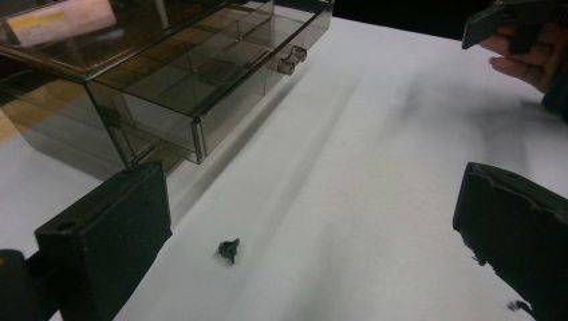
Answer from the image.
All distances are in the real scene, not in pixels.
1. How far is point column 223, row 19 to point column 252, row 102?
102 mm
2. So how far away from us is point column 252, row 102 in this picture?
204 mm
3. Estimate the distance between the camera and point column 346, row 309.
180 mm
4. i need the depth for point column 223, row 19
254 mm
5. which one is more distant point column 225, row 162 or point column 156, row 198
Point column 225, row 162
